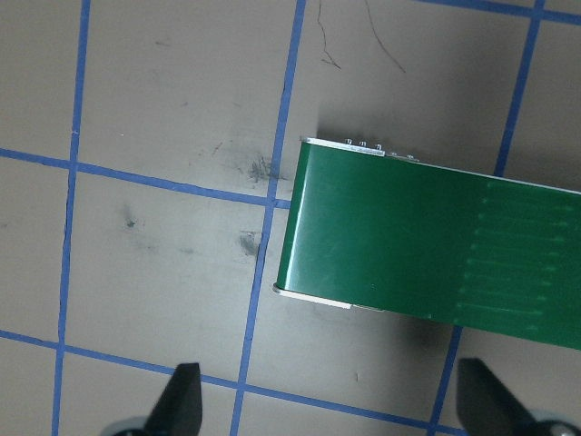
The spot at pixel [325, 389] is 0 cm above the tabletop.
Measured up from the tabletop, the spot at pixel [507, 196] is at 7 cm.
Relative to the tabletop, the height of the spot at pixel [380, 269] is 7 cm.
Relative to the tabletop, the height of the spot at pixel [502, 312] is 7 cm.
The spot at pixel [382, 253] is 7 cm above the tabletop.
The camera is 48 cm above the tabletop.
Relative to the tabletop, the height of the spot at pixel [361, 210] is 7 cm.
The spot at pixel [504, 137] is 0 cm above the tabletop.
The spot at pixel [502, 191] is 7 cm above the tabletop.
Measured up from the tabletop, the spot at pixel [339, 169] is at 7 cm.
